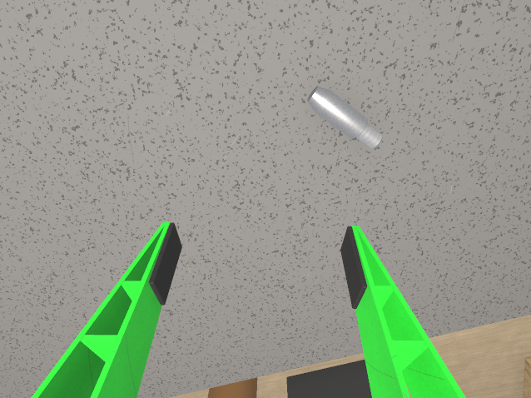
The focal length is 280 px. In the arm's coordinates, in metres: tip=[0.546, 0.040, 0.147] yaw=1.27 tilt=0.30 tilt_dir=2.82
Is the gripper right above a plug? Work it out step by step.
Plug: at (344, 116)
Where the gripper would land: (264, 182)
Error right in the image ≈ 0.041 m
Error up in the image ≈ 0.043 m
Image right, in the arm's axes = (cos(yaw), sin(yaw)) = (cos(1.27), sin(1.27)) = (0.296, 0.955)
Image up, in the arm's axes = (-sin(yaw), cos(yaw)) = (-0.955, 0.296)
Move = error right * image right + error up * image up = 0.041 * (0.296, 0.955) + 0.043 * (-0.955, 0.296) = (-0.029, 0.052) m
New position = tip + move = (0.546, 0.040) + (-0.029, 0.052) = (0.517, 0.092) m
Distance to move = sqrt((-0.029)^2 + 0.052^2) = 0.060 m
Lined up (within 0.02 m)? 0.060 >= 0.02, so no
